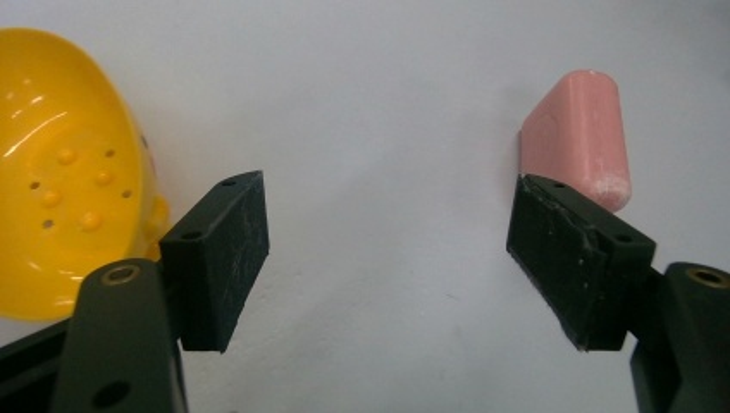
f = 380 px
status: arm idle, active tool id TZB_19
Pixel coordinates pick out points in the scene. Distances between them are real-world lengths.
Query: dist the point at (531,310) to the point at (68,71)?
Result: 0.244 m.
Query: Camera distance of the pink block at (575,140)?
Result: 0.172 m.
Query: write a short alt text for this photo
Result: an open black gripper above a pale surface with a yellow dish and a pink soap-like block.
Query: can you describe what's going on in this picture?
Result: two black gripper fingers are held open over a plain, pale grey surface. a yellow dish with small holes and bumps is partly in view on the left, and a pink block that looks like a bar of soap is on the right, partly behind a finger.
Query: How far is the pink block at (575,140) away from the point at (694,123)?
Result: 0.158 m.
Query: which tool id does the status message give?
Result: TZB_19
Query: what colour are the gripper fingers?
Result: black
